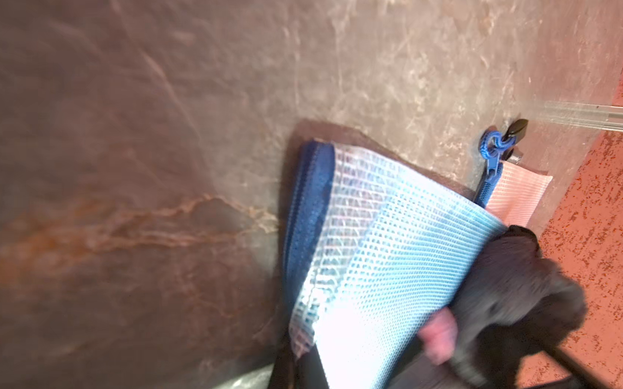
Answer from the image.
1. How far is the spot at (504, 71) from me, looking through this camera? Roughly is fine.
14 cm or so.
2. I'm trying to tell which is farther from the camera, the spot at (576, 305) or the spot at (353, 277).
The spot at (576, 305) is further away.
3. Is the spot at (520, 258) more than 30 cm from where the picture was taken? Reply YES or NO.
NO
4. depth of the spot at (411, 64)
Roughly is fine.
9 cm, roughly.
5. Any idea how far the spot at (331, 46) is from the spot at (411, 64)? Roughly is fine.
I get 4 cm.
